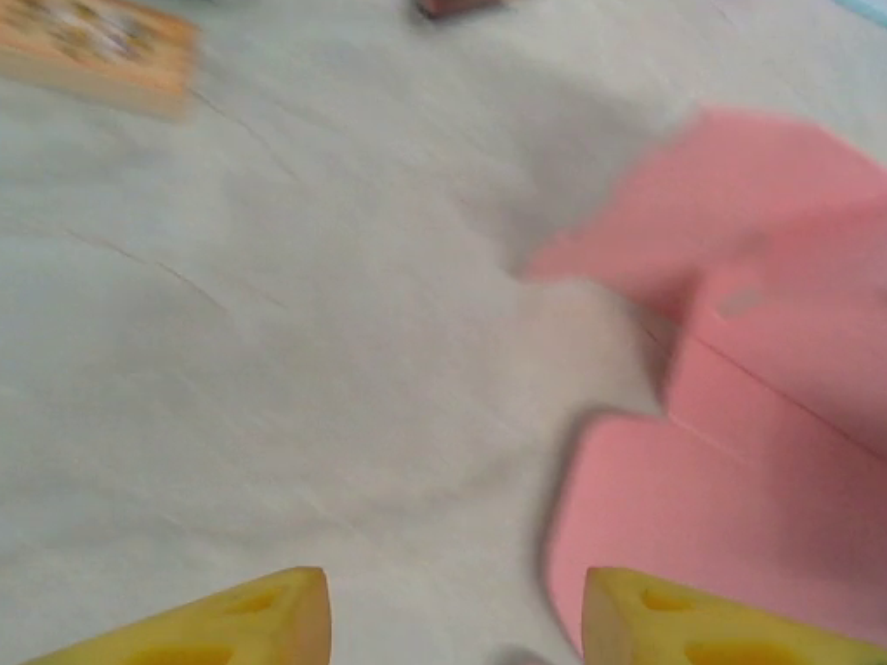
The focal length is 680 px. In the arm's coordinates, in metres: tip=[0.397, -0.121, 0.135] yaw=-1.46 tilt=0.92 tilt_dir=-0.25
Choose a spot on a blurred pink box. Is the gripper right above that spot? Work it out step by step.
Blurred pink box: pixel (808, 381)
Where the gripper would land: (283, 614)
Error right in the image ≈ 0.200 m
Error up in the image ≈ 0.086 m
Image right, in the arm's axes = (cos(yaw), sin(yaw)) = (cos(-1.46), sin(-1.46)) = (0.111, -0.994)
Image up, in the arm's axes = (-sin(yaw), cos(yaw)) = (0.994, 0.111)
Move = error right × image right + error up × image up = 0.200 × (0.111, -0.994) + 0.086 × (0.994, 0.111) = (0.108, -0.189) m
Target = tip + move = (0.397, -0.121) + (0.108, -0.189) = (0.505, -0.310) m
Distance to move = √(0.108² + (-0.189)²) = 0.218 m
Lined up (within 0.02 m)? 0.218 ≥ 0.02, so no
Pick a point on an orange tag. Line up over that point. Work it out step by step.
Orange tag: pixel (80, 37)
Where the gripper would land: (283, 614)
Error right in the image ≈ -0.078 m
Error up in the image ≈ 0.163 m
Image right, in the arm's axes = (cos(yaw), sin(yaw)) = (cos(-1.46), sin(-1.46)) = (0.111, -0.994)
Image up, in the arm's axes = (-sin(yaw), cos(yaw)) = (0.994, 0.111)
Move = error right × image right + error up × image up = -0.078 × (0.111, -0.994) + 0.163 × (0.994, 0.111) = (0.153, 0.096) m
Target = tip + move = (0.397, -0.121) + (0.153, 0.096) = (0.550, -0.025) m
Distance to move = √(0.153² + 0.096²) = 0.181 m
Lined up to begin with (within 0.02 m)? 0.181 ≥ 0.02, so no
